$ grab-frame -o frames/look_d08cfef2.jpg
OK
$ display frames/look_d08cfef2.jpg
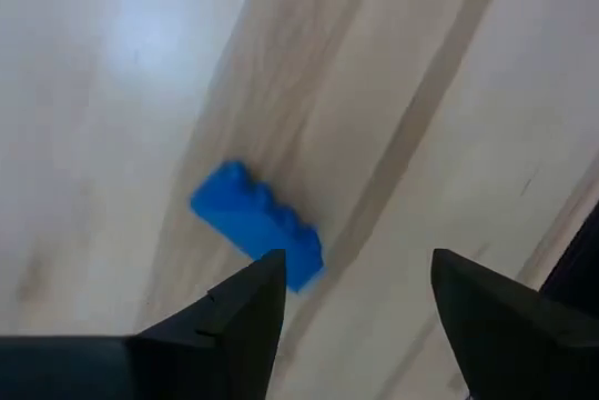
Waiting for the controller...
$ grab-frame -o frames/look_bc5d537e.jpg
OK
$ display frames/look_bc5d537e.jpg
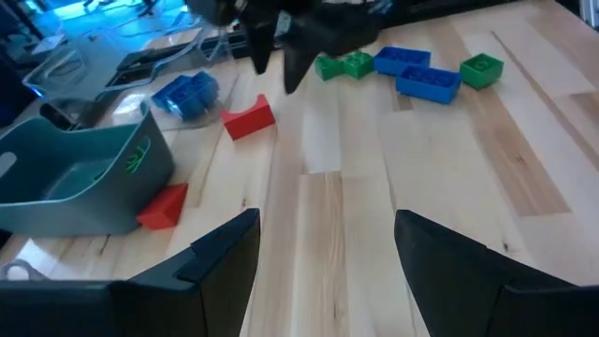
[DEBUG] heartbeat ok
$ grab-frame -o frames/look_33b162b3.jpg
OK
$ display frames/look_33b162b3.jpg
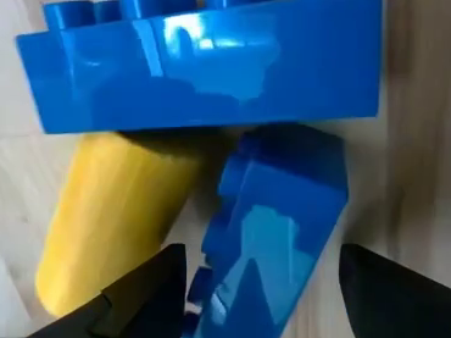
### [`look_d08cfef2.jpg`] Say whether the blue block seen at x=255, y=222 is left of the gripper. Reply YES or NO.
YES

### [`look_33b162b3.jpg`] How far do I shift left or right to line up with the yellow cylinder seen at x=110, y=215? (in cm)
Left 3.4 cm

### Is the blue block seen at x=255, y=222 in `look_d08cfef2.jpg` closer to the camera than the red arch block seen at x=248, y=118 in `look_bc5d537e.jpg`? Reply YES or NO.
YES

